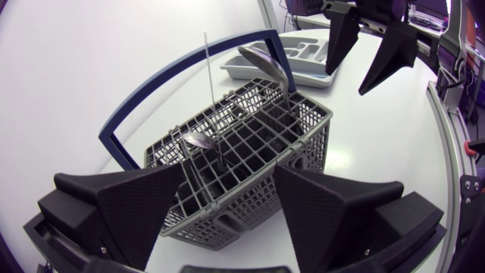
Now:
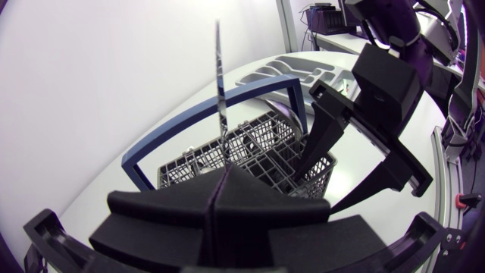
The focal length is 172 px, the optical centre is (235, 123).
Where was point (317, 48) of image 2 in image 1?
[299, 29]
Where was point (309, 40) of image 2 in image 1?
[290, 24]
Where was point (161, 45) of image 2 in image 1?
[142, 41]
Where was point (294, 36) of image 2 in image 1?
[275, 21]
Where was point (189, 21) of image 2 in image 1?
[168, 15]
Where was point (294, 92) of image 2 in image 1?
[273, 45]
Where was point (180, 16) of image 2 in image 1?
[159, 11]
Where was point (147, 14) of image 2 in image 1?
[126, 13]
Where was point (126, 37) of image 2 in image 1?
[107, 37]
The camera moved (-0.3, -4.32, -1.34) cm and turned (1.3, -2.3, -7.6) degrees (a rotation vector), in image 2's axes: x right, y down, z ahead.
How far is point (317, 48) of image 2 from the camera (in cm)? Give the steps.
In image 1: (299, 29)
Lens distortion: too large to triangulate
Estimated depth ≈ 125.4 cm
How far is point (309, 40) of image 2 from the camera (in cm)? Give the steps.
In image 1: (290, 24)
Lens distortion: too large to triangulate
Estimated depth ≈ 130.7 cm
